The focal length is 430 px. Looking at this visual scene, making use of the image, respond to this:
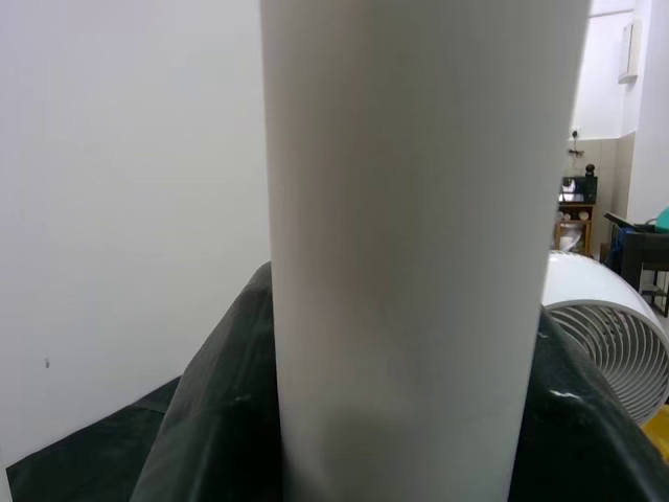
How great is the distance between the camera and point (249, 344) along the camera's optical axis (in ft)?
0.20

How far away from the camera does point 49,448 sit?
18.66 inches

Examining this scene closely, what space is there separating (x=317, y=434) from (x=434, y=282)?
2.5 cm

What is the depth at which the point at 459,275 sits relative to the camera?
5.6cm

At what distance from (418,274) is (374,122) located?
0.065ft

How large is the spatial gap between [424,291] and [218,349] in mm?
31

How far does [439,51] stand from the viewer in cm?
4.7

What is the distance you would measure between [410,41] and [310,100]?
14 mm

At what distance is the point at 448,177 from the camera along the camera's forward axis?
2.02 inches

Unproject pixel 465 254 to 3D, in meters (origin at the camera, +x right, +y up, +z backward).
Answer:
(0.016, 0.000, -0.055)

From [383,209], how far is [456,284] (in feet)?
0.05

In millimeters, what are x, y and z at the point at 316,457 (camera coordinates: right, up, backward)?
(-3, -28, -57)

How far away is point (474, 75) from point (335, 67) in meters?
0.02

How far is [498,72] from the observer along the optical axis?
1.98 inches

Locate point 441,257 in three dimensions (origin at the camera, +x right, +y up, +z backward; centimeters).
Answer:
(1.3, -0.1, -5.4)

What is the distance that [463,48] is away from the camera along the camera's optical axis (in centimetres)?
4.8

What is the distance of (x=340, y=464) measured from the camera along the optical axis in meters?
0.06

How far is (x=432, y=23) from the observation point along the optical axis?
0.153 feet
